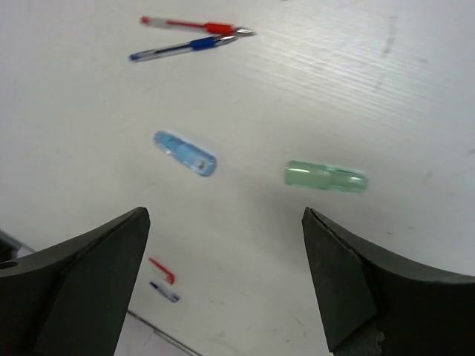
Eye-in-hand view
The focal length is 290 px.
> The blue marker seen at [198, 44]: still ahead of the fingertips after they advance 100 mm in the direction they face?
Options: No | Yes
Yes
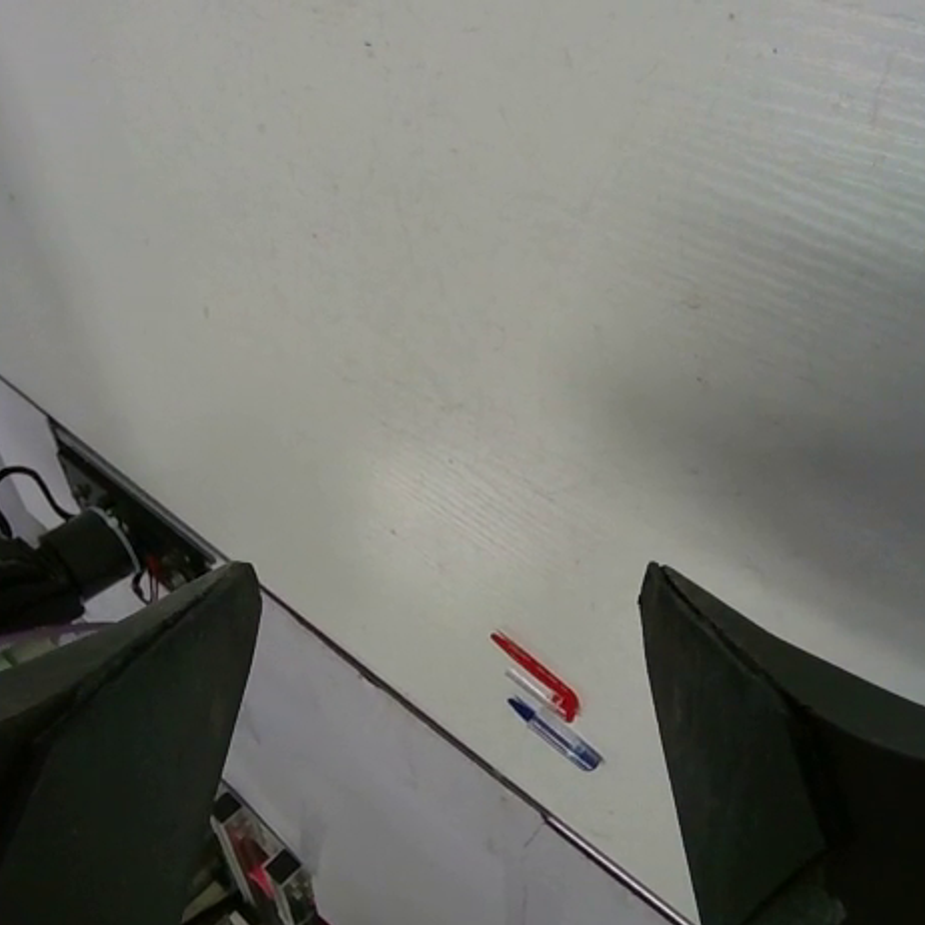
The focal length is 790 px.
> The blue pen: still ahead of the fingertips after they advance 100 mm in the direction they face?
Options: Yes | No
No
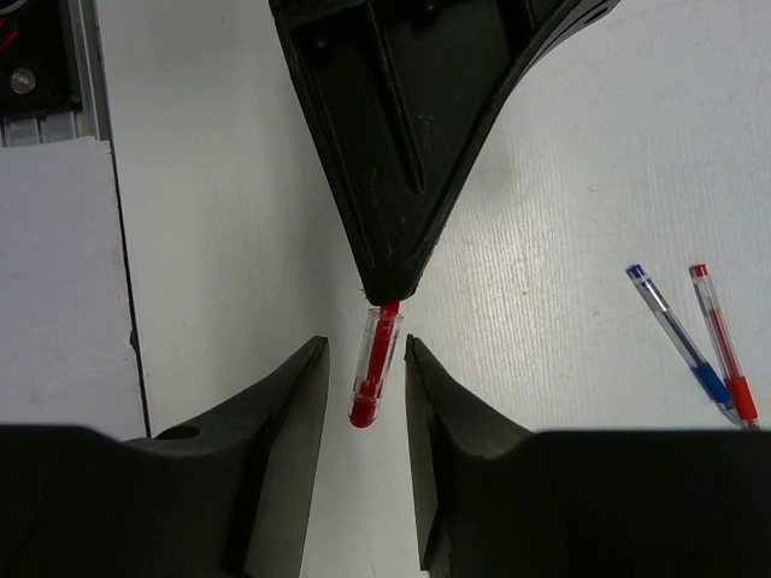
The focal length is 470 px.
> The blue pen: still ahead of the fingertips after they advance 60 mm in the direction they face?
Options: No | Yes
Yes
